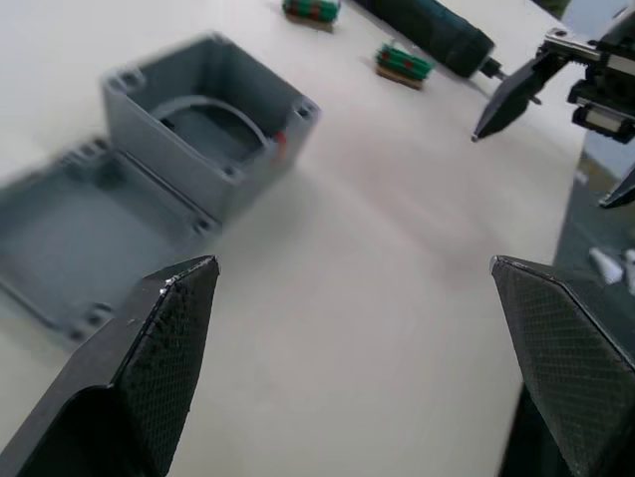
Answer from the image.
[request] If you measured from the camera, how much farther would point (x=179, y=58) be than point (x=165, y=389)? Roughly is fine. Tell me briefly.
[reply] About 13 centimetres.
[request] For this image, determine the depth of point (x=407, y=217). Roughly is fine. Tell me briefly.
[reply] Roughly 25 centimetres from the viewpoint.
[request] I need the actual distance from point (x=407, y=217) to point (x=81, y=276), not the on-screen one. Roughly is fine. Tell me briefly.
[reply] Roughly 18 centimetres in a straight line.
[request] Camera-to-point (x=76, y=298) range? Roughly is fine. Tell me briefly.
[reply] Approximately 15 centimetres.
[request] Quick one: depth of point (x=81, y=276)? Roughly is fine. Tell me briefly.
[reply] It's 16 centimetres away.
[request] Estimate the distance between the camera and point (x=154, y=356). Roughly is fine. Tell me briefly.
[reply] Point (x=154, y=356) sits about 6 centimetres away.
[request] Depth of point (x=277, y=88) from the viewer? Roughly is fine. Tell me briefly.
[reply] It's 21 centimetres away.
